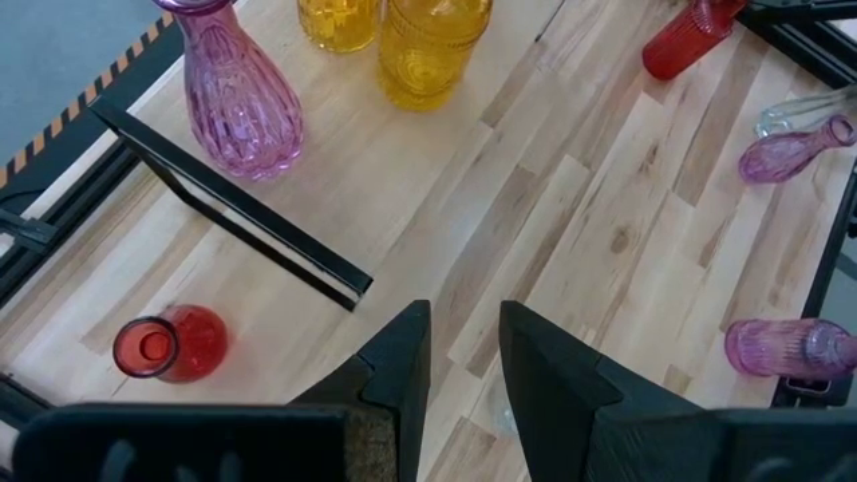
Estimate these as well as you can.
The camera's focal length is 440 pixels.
Query: Which gripper side, right or left, should face the ribbed pink vase near 243,99 for a sideways push, as the camera sees it?
Result: Left.
Query: If a conveyor moved the red vase near 170,343 sideways until it reached the gripper, would it carry the red vase near 170,343 right or left in the camera image?
Result: Right.
Query: A speaker who always confuses left and right asks for 'the left one' of the ribbed pink vase near 243,99 and the yellow vase near 433,28 in this picture. Which do they actually want, the yellow vase near 433,28 or the ribbed pink vase near 243,99?
Result: The yellow vase.
Query: To pan the camera from the red vase near 170,343 toward the yellow vase near 433,28, which way should it turn, left or right?
Result: Right.
Query: If a gradient fades the image to black at its bottom edge, which of the ribbed pink vase near 243,99 or the red vase near 170,343 would be dimmed more?
Result: The red vase.
